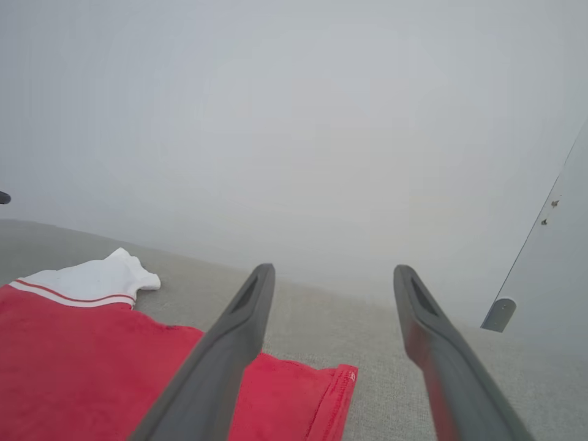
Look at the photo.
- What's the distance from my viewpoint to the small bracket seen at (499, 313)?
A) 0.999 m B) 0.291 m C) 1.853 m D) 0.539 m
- D)
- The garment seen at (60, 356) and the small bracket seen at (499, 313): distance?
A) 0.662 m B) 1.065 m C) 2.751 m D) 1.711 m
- A)
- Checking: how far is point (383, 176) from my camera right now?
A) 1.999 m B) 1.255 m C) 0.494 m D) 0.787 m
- C)
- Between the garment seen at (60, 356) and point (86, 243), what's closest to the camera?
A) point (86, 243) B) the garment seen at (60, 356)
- B)
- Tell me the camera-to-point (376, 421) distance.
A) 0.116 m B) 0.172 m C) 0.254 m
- C)
